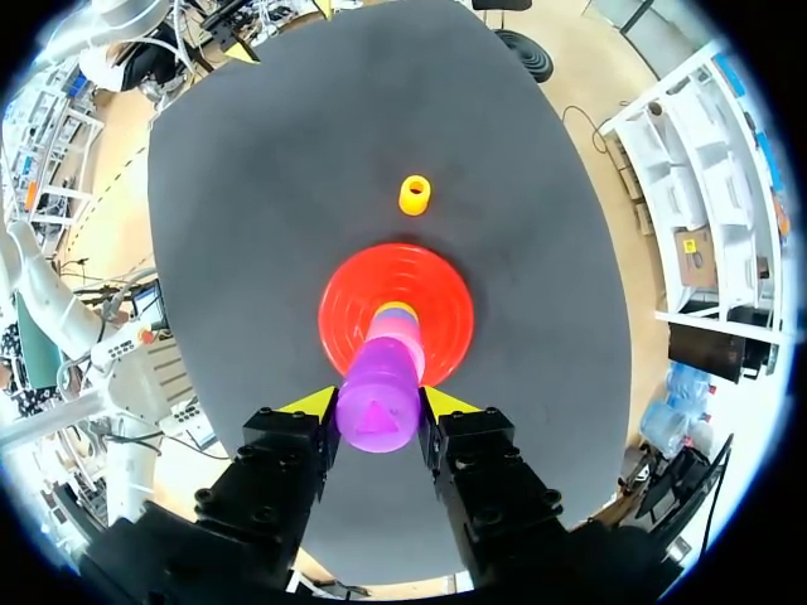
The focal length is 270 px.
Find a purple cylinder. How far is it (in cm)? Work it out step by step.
Position in the image: (380, 397)
Edges: (339, 394), (418, 394)
Size in the image = 418 - 339 = 79 px
True size ~ 3.7 cm
Distance from the camera = focal length * true size / size in the image = 270 * 3.7 / 79 = 12.6 cm
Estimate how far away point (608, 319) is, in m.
0.283
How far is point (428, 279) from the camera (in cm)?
27.4
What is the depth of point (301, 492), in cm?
6.9
